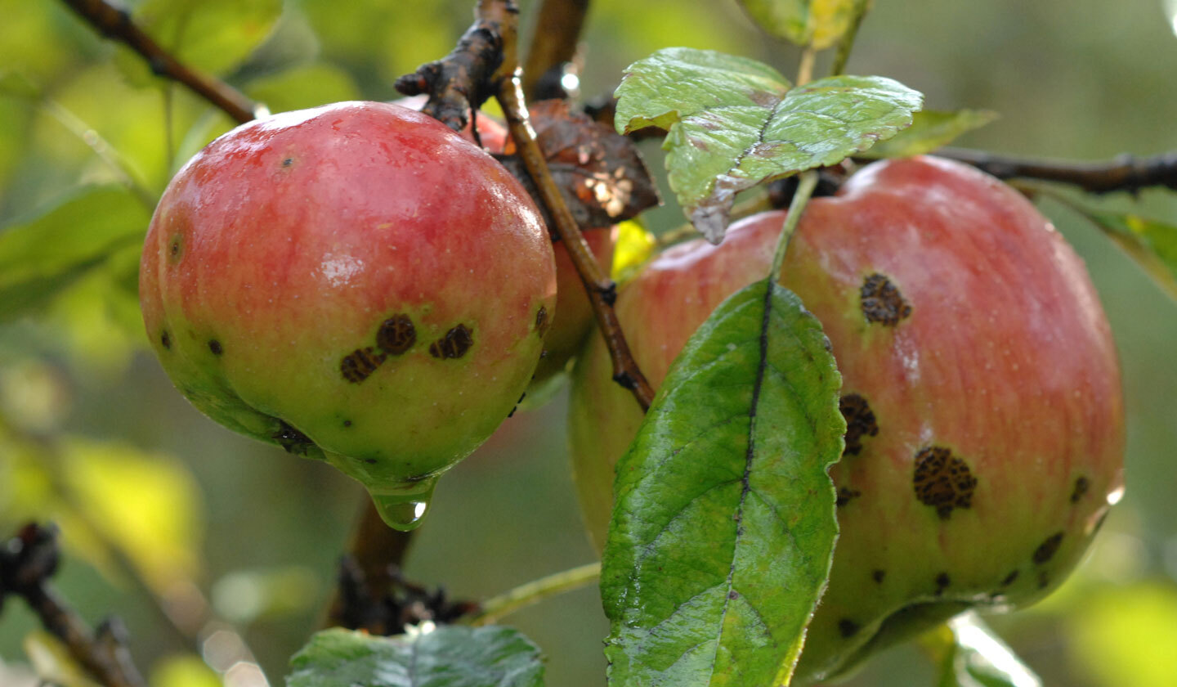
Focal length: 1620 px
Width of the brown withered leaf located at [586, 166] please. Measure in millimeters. Approx. 20 millimetres
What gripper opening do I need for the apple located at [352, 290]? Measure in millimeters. Approx. 59 millimetres
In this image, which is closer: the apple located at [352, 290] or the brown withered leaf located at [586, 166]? The apple
